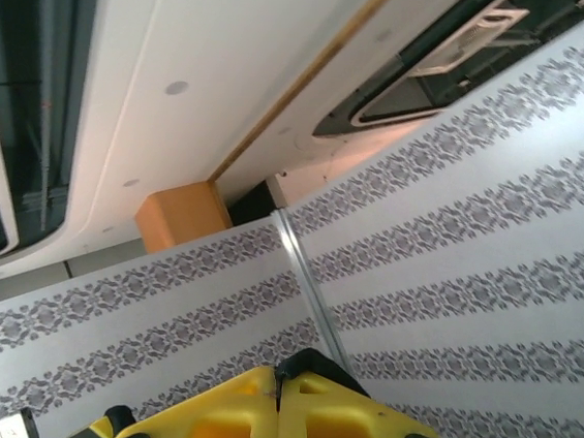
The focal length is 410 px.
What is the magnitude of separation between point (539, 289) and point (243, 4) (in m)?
1.853

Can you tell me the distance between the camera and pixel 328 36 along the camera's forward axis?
258.4 cm

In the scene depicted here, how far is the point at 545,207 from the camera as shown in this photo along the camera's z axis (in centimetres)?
62.6

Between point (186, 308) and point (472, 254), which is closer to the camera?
point (472, 254)

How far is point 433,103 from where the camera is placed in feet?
16.647

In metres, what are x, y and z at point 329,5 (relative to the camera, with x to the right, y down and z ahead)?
(0.204, -1.178, 2.286)

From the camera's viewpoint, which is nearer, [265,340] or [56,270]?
[265,340]

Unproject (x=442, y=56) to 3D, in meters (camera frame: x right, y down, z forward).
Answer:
(1.493, -1.612, 4.125)

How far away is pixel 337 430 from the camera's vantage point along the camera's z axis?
7.1cm

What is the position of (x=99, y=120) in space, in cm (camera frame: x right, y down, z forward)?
(-114.4, -58.7, 238.9)

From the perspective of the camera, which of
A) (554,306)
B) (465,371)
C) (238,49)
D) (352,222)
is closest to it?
(554,306)

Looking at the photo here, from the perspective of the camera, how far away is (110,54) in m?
1.906

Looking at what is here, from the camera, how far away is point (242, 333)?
96.6 centimetres

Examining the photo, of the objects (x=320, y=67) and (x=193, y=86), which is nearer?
(x=193, y=86)

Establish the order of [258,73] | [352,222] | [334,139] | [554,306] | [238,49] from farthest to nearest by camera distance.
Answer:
1. [334,139]
2. [258,73]
3. [238,49]
4. [352,222]
5. [554,306]

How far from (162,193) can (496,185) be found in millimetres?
3795

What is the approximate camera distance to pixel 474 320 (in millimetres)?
763

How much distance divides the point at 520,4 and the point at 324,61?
2242mm

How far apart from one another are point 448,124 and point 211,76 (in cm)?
201.9

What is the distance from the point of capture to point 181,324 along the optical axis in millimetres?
892

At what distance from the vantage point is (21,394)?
2.301ft

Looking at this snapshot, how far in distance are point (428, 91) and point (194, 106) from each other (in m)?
3.390

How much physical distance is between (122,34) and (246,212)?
3842 mm
